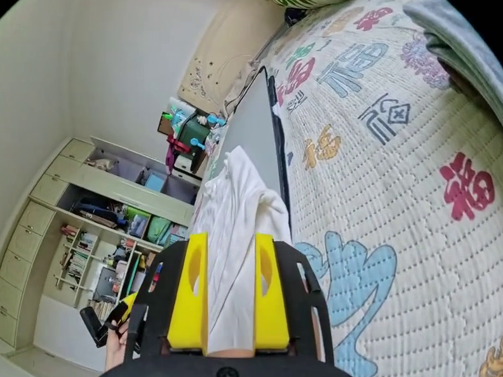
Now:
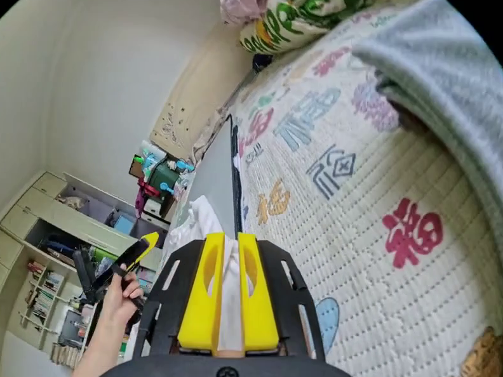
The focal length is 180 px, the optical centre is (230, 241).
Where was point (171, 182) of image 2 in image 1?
[201, 137]
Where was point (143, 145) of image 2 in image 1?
[171, 101]
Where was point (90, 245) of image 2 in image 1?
[122, 204]
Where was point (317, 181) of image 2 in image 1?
[371, 126]
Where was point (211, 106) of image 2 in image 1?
[241, 59]
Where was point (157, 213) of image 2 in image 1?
[188, 169]
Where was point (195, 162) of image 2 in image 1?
[227, 115]
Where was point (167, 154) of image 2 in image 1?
[196, 109]
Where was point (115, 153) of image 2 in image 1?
[142, 112]
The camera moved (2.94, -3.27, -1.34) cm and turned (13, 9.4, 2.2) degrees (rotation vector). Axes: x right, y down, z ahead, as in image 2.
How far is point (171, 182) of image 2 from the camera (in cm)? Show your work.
Match in image 1: (201, 137)
Lens distortion: too large to triangulate
Depth ≈ 294.3 cm
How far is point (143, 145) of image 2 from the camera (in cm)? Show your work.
Match in image 1: (171, 101)
Lens distortion: too large to triangulate
Depth ≈ 285.2 cm
